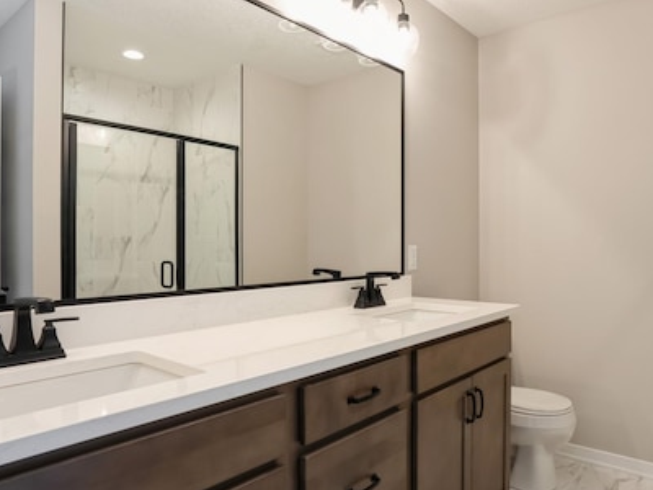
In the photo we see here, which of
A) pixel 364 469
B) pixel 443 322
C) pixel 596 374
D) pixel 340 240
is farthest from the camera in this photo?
pixel 596 374

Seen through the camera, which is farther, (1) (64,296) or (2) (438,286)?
(2) (438,286)

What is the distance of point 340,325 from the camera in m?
1.63

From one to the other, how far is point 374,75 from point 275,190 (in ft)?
2.56

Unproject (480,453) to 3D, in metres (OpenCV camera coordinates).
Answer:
(0.56, 0.75, 1.73)

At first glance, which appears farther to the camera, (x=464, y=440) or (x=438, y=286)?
(x=438, y=286)

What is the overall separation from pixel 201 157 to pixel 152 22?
0.40 meters

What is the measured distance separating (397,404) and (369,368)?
0.18 meters

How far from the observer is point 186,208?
1533mm

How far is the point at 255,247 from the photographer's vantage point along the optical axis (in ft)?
5.69

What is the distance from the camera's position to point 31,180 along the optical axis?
4.10ft

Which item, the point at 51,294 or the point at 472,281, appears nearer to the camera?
the point at 51,294

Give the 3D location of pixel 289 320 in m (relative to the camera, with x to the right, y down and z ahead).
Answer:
(-0.12, 0.26, 1.72)

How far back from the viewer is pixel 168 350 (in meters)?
1.28

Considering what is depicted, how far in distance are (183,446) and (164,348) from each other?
0.45 meters

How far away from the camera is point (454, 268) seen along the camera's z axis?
2.65m

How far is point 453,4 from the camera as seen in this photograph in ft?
8.21

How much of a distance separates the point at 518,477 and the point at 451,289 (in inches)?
37.6

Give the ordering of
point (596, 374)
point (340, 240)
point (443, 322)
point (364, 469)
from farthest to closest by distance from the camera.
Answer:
point (596, 374), point (340, 240), point (443, 322), point (364, 469)

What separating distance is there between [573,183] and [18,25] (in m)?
2.40

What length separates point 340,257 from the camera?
80.0 inches

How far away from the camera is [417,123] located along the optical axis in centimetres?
241

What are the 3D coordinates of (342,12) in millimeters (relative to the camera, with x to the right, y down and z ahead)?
(70, -956, 2022)
